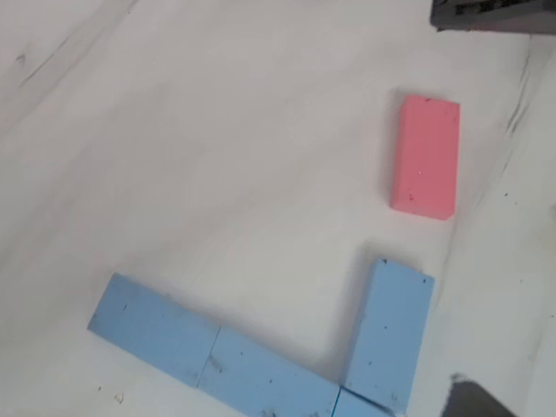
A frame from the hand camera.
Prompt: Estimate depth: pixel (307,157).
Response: ~275 mm

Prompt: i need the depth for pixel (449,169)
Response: ~263 mm

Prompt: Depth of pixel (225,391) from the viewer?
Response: ~228 mm

